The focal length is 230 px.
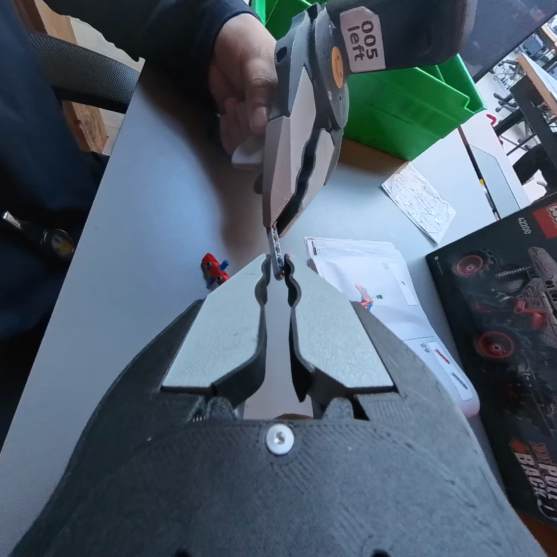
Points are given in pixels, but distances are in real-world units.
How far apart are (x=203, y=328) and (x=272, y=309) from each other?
0.397ft

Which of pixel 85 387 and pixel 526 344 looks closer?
pixel 85 387

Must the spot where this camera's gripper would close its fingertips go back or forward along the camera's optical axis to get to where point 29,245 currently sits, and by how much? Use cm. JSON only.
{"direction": "forward", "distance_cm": 4.0}

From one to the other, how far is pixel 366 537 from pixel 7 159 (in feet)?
0.900

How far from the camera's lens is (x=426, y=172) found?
1.290 ft

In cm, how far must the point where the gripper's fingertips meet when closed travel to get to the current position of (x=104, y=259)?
12.5

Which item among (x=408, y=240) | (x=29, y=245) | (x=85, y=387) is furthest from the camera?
(x=408, y=240)

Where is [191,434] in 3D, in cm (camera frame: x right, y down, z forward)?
(-1.9, 3.4, 5.0)

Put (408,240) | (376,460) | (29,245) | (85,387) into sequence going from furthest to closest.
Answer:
1. (408,240)
2. (29,245)
3. (85,387)
4. (376,460)

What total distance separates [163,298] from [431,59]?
248mm

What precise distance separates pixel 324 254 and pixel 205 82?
20.4 centimetres

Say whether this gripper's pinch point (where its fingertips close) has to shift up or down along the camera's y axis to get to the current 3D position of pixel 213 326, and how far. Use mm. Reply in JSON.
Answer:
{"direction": "down", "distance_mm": 31}

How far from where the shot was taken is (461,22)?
0.136 m

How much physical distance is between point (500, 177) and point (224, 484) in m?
0.727

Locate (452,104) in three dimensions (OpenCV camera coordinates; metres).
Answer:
(0.214, -0.214, 0.287)

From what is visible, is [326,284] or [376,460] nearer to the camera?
[376,460]

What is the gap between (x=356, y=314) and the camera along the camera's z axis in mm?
89

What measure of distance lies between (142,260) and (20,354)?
15.4 centimetres

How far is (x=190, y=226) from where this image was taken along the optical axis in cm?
20.1

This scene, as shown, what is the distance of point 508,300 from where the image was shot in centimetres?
22.6

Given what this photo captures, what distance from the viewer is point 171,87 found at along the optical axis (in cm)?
25.1

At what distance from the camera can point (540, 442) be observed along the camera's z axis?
20.2 cm

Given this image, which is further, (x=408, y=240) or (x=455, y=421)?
(x=408, y=240)

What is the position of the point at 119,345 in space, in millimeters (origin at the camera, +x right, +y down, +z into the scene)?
(-104, 44, 152)

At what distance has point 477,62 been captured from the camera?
1.055 meters

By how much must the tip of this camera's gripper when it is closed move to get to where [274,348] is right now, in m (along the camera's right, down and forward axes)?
(-0.003, 0.071, 0.037)

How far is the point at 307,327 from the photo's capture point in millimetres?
83
